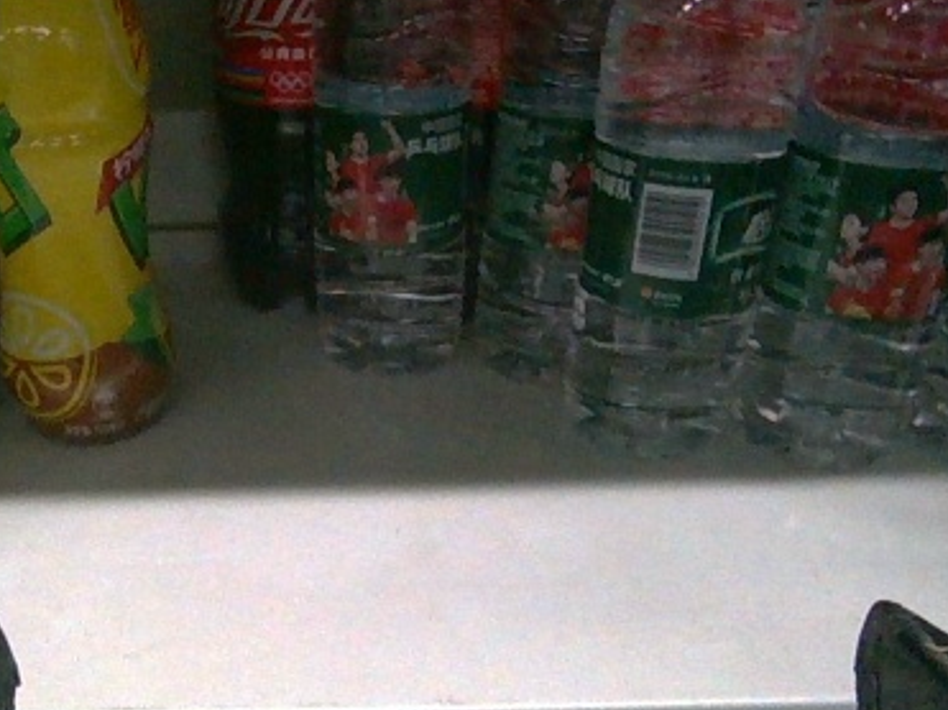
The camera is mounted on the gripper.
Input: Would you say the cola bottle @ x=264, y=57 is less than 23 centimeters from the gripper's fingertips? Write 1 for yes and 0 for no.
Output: 0
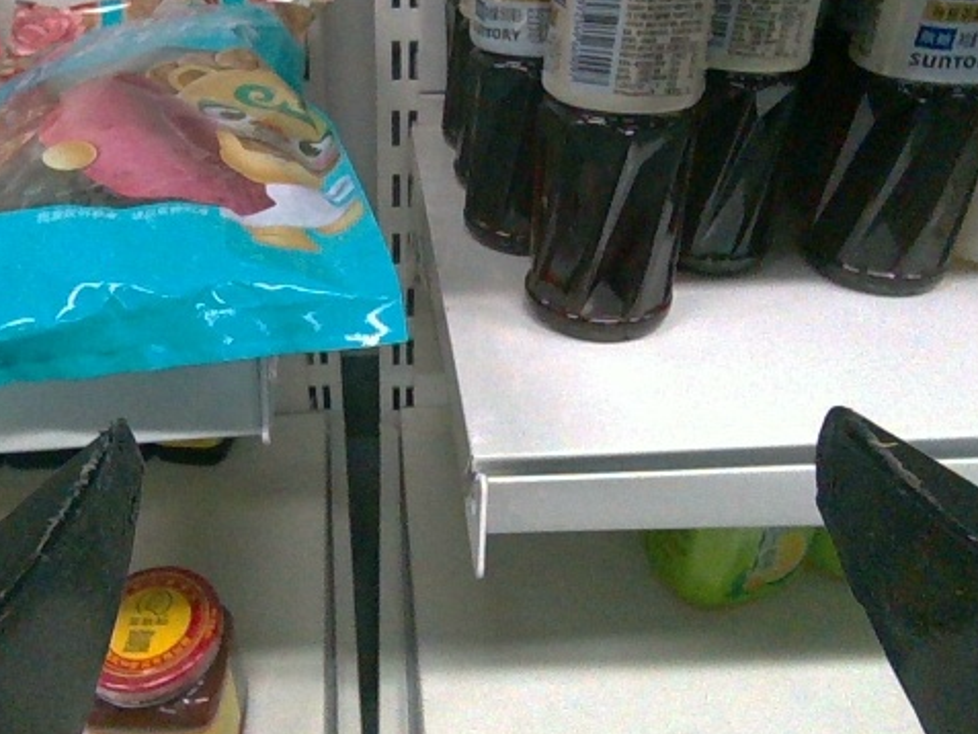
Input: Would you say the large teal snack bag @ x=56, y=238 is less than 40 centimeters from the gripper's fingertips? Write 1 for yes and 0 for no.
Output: 1
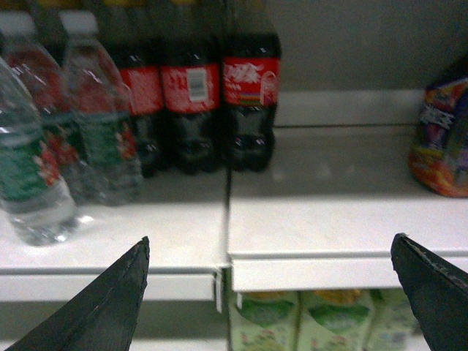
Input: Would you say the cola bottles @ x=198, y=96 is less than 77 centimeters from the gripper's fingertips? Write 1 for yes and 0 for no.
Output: 1
